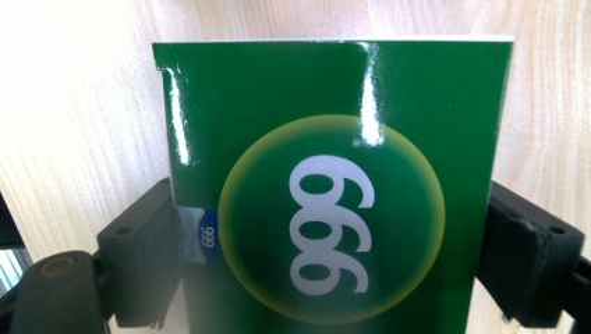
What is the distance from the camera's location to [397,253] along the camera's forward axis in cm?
7.2

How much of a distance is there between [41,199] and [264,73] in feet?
0.541

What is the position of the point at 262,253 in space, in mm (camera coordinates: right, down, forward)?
(-8, 21, 74)

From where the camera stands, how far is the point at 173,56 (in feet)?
0.207

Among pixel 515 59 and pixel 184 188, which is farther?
pixel 515 59

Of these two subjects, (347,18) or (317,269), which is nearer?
(317,269)

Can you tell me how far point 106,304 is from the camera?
2.69 inches

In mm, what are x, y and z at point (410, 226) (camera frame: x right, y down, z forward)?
(27, 14, 70)

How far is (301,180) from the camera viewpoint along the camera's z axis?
68 millimetres

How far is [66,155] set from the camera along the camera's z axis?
0.153 metres

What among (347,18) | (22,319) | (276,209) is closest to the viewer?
(22,319)

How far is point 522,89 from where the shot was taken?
0.136 meters

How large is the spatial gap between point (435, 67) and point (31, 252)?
8.51 inches

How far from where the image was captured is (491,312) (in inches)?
6.56

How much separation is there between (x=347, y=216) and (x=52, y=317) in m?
0.058

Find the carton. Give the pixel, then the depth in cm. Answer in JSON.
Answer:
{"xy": [335, 183], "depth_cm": 6.8}

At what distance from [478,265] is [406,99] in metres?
0.051

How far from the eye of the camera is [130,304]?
68mm
